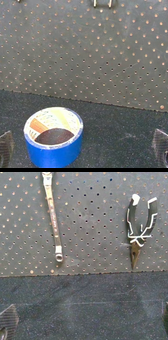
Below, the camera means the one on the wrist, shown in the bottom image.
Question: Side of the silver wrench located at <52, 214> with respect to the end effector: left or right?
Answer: left

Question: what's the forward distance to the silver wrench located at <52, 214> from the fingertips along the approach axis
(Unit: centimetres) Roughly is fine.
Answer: roughly 23 centimetres

